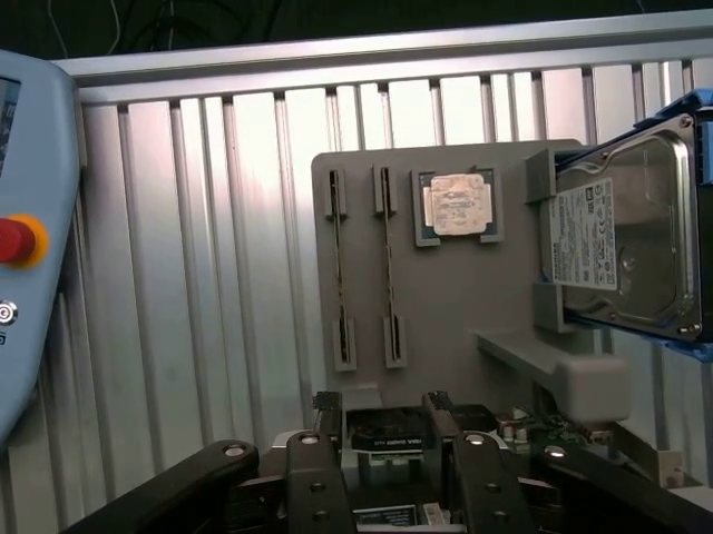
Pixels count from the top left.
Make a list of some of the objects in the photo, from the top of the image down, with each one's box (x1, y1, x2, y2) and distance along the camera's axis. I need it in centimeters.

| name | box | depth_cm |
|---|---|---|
| silver hard drive | [540, 115, 702, 340] | 23.1 |
| black rectangular component | [346, 407, 423, 453] | 27.1 |

